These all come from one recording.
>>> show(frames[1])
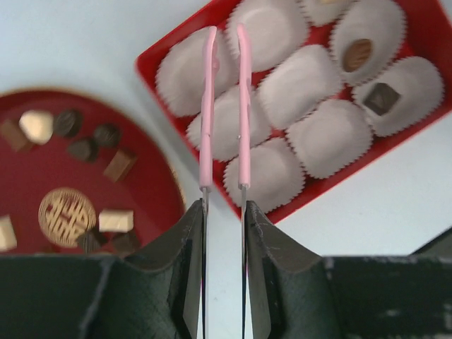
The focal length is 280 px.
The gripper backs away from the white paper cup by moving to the left.
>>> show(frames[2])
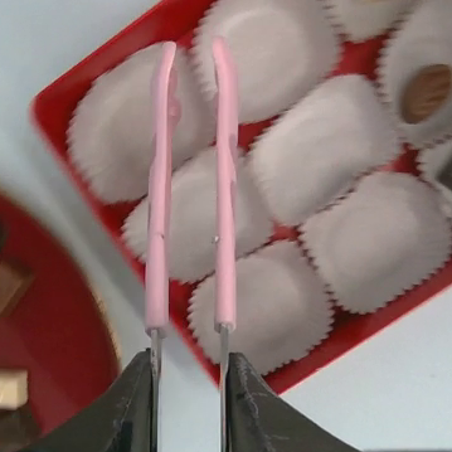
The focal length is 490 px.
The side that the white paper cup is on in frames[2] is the right.
